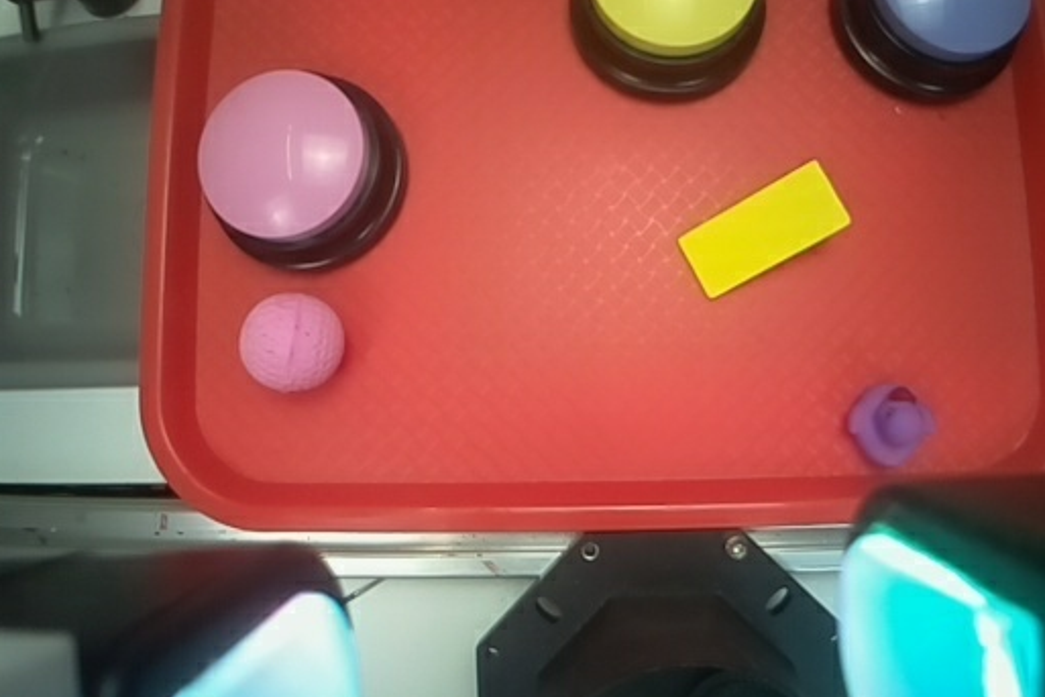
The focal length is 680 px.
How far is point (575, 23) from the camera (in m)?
0.30
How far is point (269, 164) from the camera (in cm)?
27.1
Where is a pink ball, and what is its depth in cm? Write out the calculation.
Pixel: (292, 337)
Edge pixels: (241, 343), (343, 343)
Apparent size = 343 − 241 = 102 px
Physical size ≈ 4.0 cm
Distance = focal length × physical size / apparent size = 680 × 4.0 / 102 = 26.7 cm
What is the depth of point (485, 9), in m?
0.31
